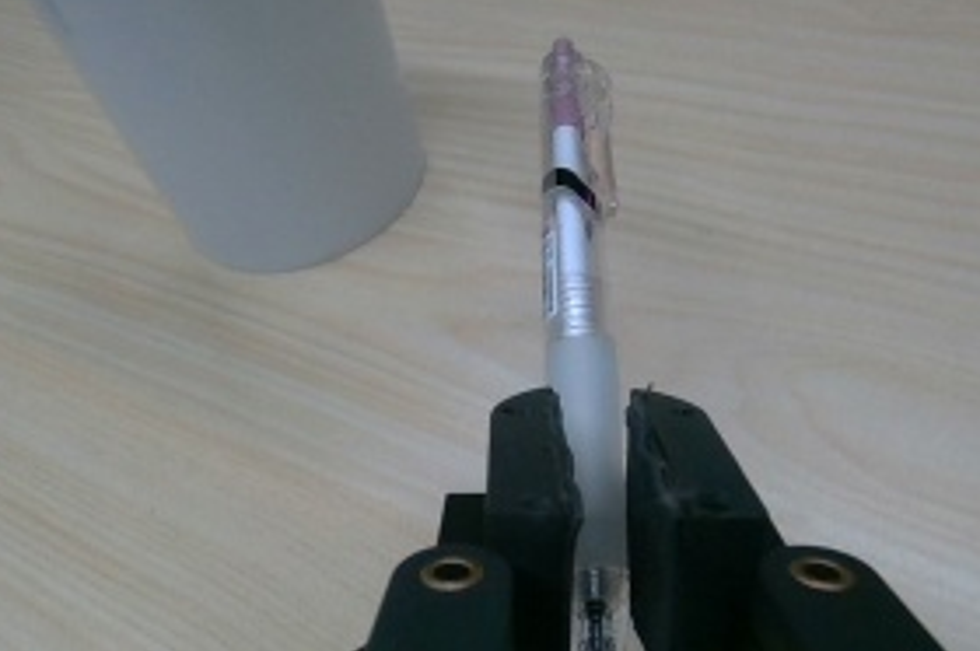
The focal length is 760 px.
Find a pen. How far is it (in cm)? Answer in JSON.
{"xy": [579, 197], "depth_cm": 14.3}
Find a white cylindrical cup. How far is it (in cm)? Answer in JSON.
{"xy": [239, 71], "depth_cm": 18.0}
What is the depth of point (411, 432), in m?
0.187
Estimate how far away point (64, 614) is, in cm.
17.2
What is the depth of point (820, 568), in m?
0.073
